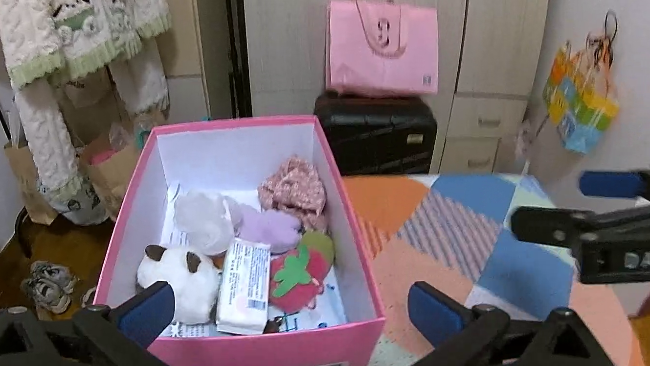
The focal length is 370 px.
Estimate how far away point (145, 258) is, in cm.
31.3
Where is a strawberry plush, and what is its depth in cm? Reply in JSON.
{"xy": [299, 275], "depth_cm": 31.4}
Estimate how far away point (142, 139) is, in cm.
103.2
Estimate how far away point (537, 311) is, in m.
0.321
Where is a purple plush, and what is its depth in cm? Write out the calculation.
Position in the image: (269, 223)
Endpoints: (240, 225), (301, 237)
Size in pixels = sqrt((301 - 240)^2 + (237 - 225)^2) = 62 px
Real size ≈ 6.6 cm
Distance = focal length * real size / size in pixels = 370 * 6.6 / 62 = 39.4 cm
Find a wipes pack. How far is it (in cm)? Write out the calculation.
Position in the image: (245, 284)
Endpoints: (221, 284), (268, 290)
Size in pixels = sqrt((268 - 221)^2 + (290 - 284)^2) = 47 px
Real size ≈ 4.1 cm
Distance = focal length * real size / size in pixels = 370 * 4.1 / 47 = 32.3 cm
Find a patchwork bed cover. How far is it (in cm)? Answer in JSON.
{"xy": [455, 240], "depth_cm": 41.3}
